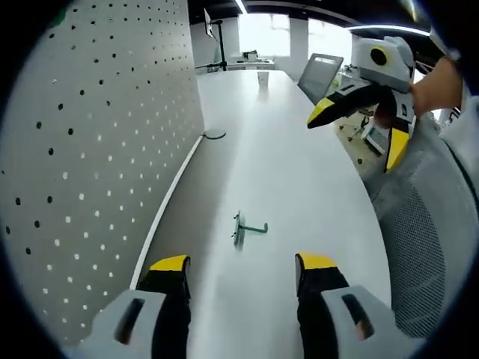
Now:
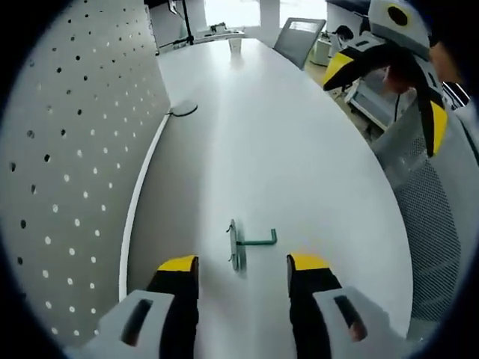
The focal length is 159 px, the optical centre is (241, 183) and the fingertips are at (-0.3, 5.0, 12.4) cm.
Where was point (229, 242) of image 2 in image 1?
[234, 224]
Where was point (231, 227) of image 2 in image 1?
[237, 216]
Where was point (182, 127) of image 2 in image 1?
[212, 148]
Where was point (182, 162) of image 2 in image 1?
[209, 174]
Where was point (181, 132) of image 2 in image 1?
[210, 152]
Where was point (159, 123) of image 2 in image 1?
[194, 142]
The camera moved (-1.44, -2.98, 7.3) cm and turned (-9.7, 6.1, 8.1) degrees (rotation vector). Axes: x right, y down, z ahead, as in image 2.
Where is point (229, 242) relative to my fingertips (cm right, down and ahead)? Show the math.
In image 1: (234, 224)
Lens distortion: small
Without the rotation = (234, 224) rotated by (9.7, -6.1, -8.1) degrees = (221, 198)
Disparity in y = 198 - 242 = -44 px
Pixels from centre = 198 - 183 = 15 px
Depth = (focal length * move down - pixels from centre * move ahead) / disparity = (159 * (-2.98) - 15 * 7.3) / (-44) = (-473.82 - 109.5) / (-44) = -583.32 / (-44) = 13.3 cm
Right of the camera ≈ -1.1 cm
Down from the camera ≈ 5.2 cm
Offset = (right, down, depth) - fingertips = (-1.1, 5.2, 13.3) - (-0.3, 5.0, 12.4) = (-0.8, 0.2, 0.9) cm
If I closed now, would that point be between the fingertips? maybe
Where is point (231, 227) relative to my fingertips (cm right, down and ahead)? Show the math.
In image 1: (237, 216)
Lens distortion: small
Without the rotation = (237, 216) rotated by (9.7, -6.1, -8.1) degrees = (223, 190)
Disparity in y = 190 - 227 = -37 px
Pixels from centre = 190 - 183 = 7 px
Depth = (focal length * move down - pixels from centre * move ahead) / disparity = (159 * (-2.98) - 7 * 7.3) / (-37) = (-473.82 - 51.1) / (-37) = -524.92 / (-37) = 14.2 cm
Right of the camera ≈ -0.9 cm
Down from the camera ≈ 4.1 cm
Offset = (right, down, depth) - fingertips = (-0.9, 4.1, 14.2) - (-0.3, 5.0, 12.4) = (-0.6, -0.9, 1.8) cm
If I closed now, would that point be between the fingertips? no
